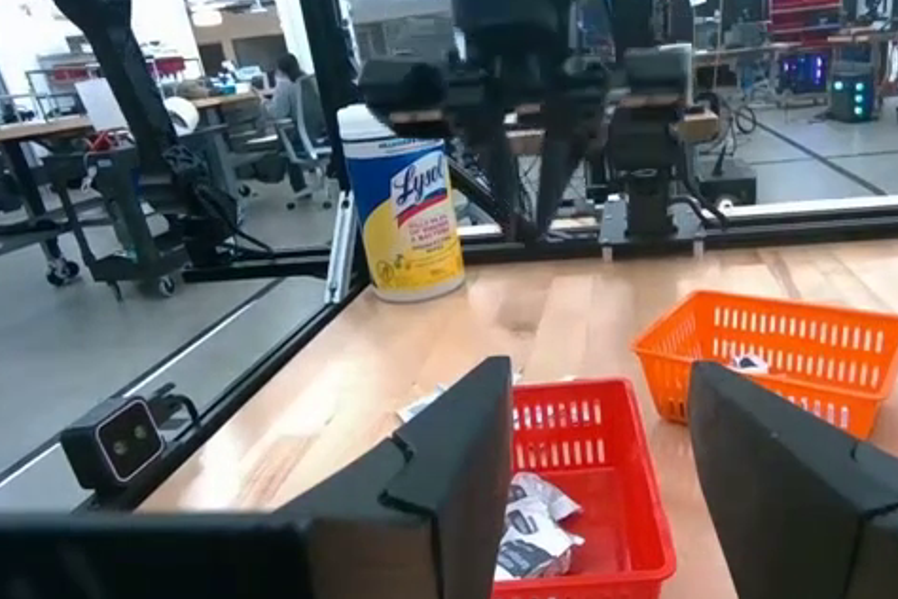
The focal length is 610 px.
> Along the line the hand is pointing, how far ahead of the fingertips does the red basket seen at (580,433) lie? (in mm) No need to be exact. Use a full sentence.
The fingertips would draw even with the red basket seen at (580,433) after a forward move of 230 mm.
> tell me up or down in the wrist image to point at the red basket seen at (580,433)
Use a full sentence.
Aiming the end effector at the red basket seen at (580,433) requires, in the camera image, a move down.
